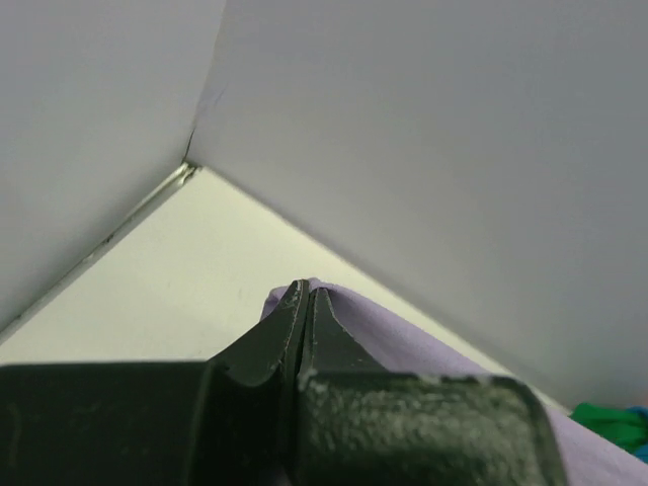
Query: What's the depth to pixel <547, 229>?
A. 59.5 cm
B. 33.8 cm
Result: A
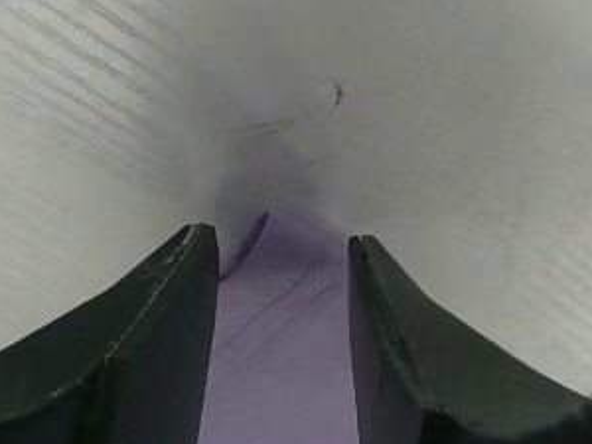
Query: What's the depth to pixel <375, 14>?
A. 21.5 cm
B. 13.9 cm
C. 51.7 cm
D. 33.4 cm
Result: B
